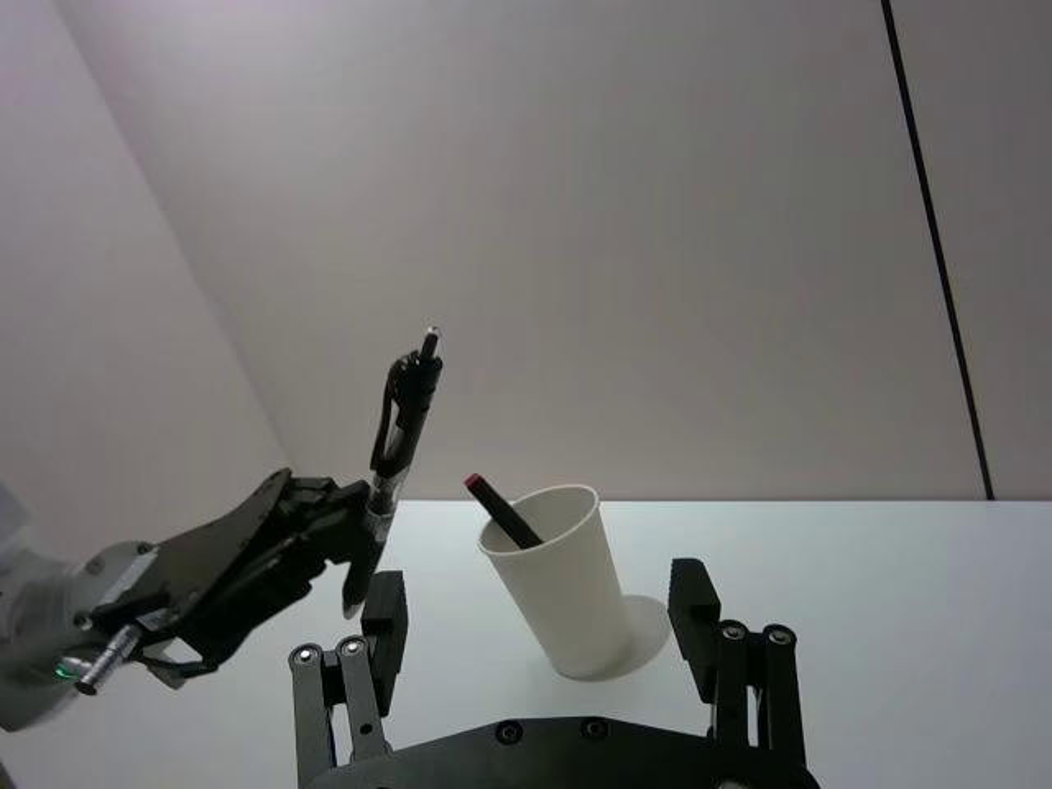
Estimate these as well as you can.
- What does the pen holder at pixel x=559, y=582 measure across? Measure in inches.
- I'd estimate 2.7 inches.
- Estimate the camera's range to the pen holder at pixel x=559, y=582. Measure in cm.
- Depth: 41.7 centimeters.
